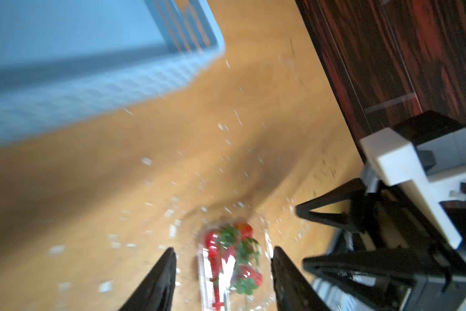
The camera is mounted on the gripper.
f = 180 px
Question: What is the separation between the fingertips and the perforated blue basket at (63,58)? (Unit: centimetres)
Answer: 23.2 centimetres

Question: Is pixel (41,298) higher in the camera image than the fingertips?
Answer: no

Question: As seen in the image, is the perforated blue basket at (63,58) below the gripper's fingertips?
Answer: no

